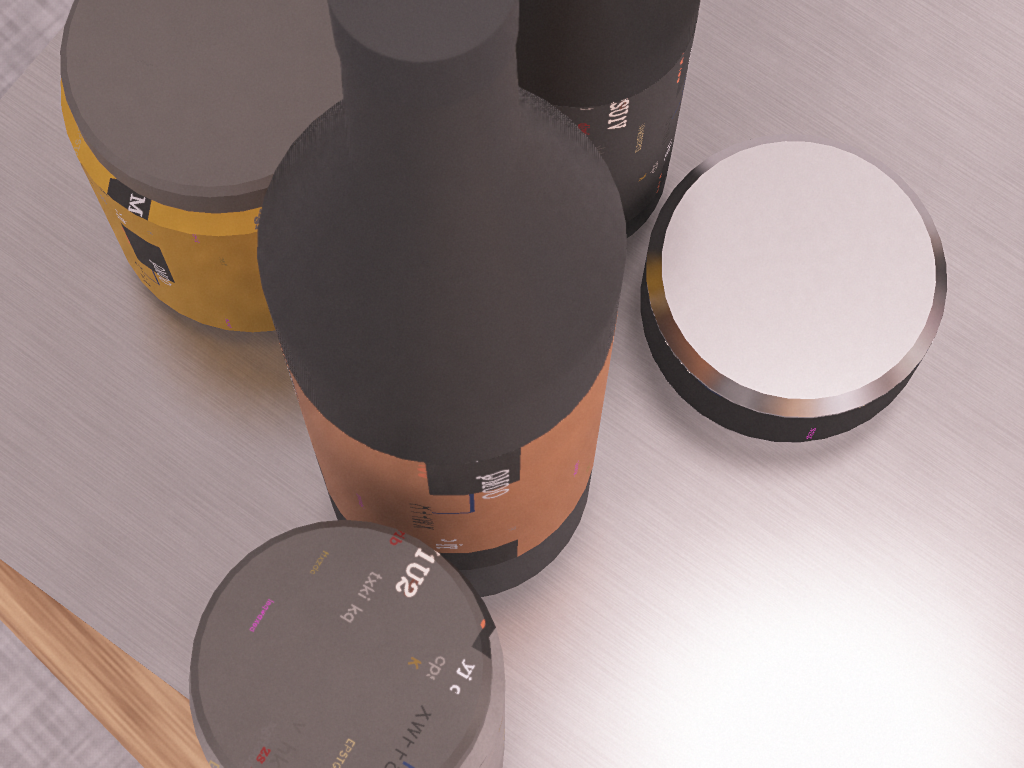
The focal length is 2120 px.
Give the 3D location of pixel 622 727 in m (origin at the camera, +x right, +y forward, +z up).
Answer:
(0.031, 0.592, -0.096)

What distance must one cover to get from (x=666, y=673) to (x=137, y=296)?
191mm

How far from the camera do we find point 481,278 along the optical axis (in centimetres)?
39.5

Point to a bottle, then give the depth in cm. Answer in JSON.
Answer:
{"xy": [446, 288], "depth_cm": 39.5}

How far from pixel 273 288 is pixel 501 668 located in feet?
0.351

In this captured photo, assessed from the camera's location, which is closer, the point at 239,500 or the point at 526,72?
the point at 526,72

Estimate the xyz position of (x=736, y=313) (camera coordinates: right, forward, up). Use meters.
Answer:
(0.062, 0.590, 0.020)

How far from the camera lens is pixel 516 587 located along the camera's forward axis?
603 millimetres

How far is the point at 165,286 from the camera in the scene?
600 mm

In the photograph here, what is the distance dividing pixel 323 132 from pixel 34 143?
10.25 inches

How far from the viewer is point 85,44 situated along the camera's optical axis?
537mm

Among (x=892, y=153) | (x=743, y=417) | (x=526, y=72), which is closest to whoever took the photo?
(x=526, y=72)

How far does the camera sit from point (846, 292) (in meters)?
0.592

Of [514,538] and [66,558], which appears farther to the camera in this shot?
[66,558]

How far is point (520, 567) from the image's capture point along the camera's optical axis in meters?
0.581

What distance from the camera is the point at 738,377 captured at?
58.5 centimetres

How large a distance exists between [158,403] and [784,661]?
19.5cm

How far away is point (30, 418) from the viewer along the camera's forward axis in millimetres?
617
